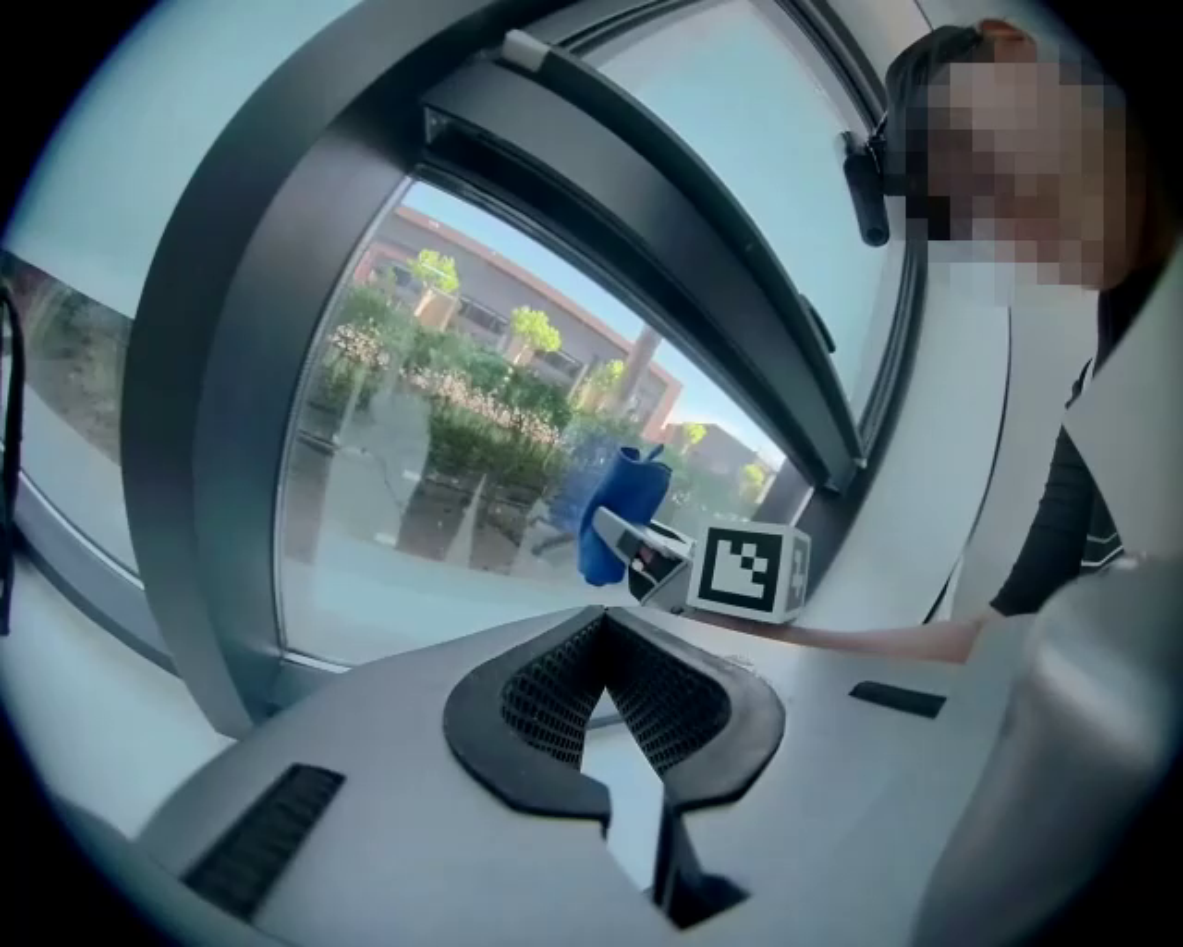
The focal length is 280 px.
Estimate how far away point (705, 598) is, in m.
0.17
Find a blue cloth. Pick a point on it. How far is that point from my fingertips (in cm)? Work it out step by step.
Where the fingertips would meet: at (617, 600), depth: about 11.0 cm
Blue cloth: at (634, 485), depth: about 27.0 cm
Forward = object depth - fingertip depth = 27.0 - 11.0 = 16.0 cm
Right of the fingertips: about 2.8 cm
Down from the fingertips: about -4.0 cm
Straight-line distance = sqrt(forward^2 + right^2 + down^2) = sqrt(16.0^2 + 2.8^2 + (-4.0)^2) = 16.7 cm
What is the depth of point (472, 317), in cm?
23.1
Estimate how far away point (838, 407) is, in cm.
36.8
